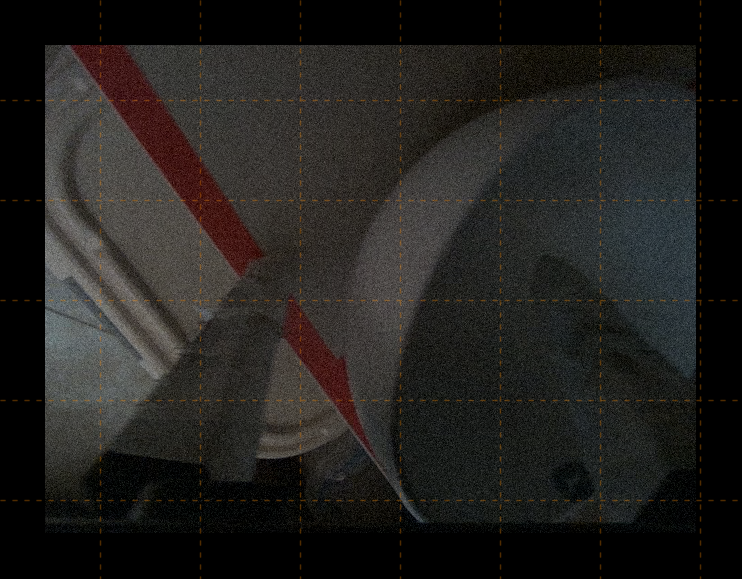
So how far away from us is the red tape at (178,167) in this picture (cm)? 10.8 cm
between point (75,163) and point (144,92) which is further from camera point (75,163)
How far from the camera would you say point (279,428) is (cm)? 25.5 cm
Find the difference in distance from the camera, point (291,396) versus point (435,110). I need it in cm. 12.1 cm
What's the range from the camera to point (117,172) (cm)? 19.8 cm
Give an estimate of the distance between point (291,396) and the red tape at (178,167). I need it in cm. 17.3 cm
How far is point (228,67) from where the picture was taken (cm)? 10.5 cm
